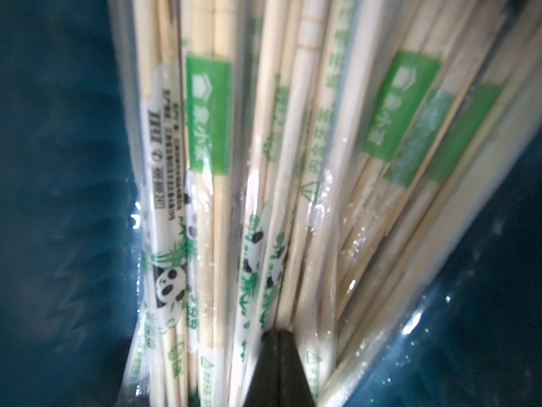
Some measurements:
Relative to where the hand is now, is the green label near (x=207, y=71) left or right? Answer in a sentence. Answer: From the hand's current position, the green label near (x=207, y=71) is to the left.
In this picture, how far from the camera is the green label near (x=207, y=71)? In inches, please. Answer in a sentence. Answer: The camera sees the green label near (x=207, y=71) at a depth of 2.2 in.
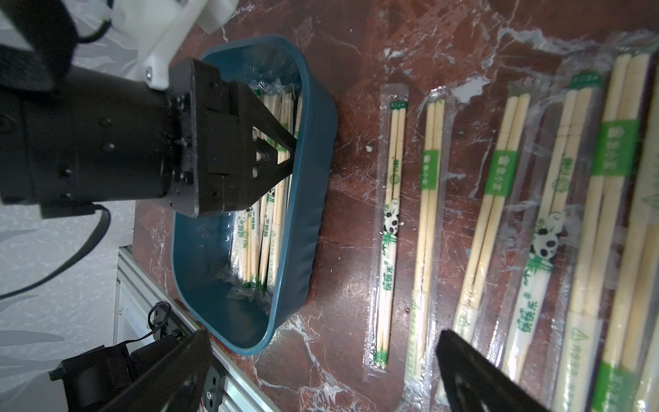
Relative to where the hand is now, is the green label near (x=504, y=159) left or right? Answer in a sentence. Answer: From the hand's current position, the green label near (x=504, y=159) is to the right.
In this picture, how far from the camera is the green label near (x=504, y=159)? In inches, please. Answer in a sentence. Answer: The camera sees the green label near (x=504, y=159) at a depth of 5.7 in.
